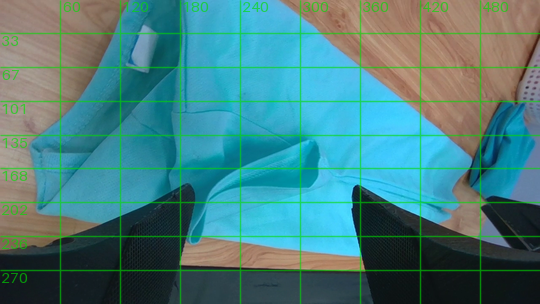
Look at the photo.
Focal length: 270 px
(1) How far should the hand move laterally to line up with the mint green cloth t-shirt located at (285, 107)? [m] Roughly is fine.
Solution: right by 0.01 m
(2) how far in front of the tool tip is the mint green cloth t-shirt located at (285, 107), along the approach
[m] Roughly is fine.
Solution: 0.12 m
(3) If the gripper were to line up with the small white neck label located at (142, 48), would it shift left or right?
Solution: left
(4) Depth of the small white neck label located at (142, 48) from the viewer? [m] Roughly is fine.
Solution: 0.18 m
